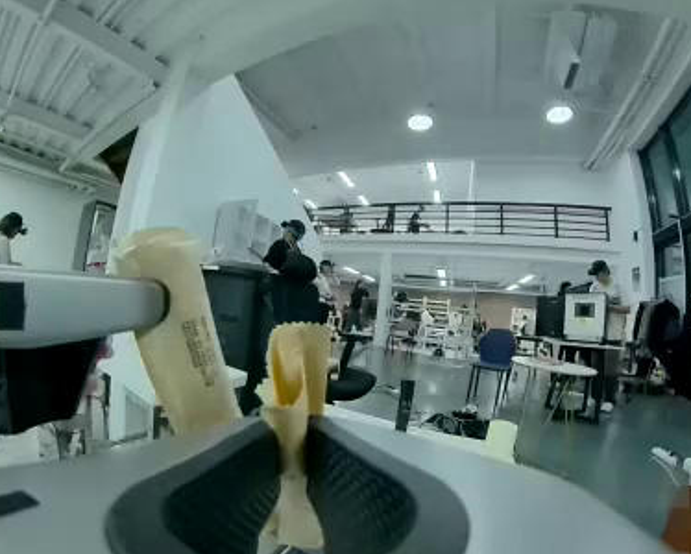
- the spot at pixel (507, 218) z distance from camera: 5.960 m
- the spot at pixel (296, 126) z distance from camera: 7.031 m
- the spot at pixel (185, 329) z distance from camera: 0.125 m
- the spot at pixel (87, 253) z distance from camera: 2.211 m
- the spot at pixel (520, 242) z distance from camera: 5.611 m
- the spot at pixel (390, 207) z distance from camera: 7.210 m
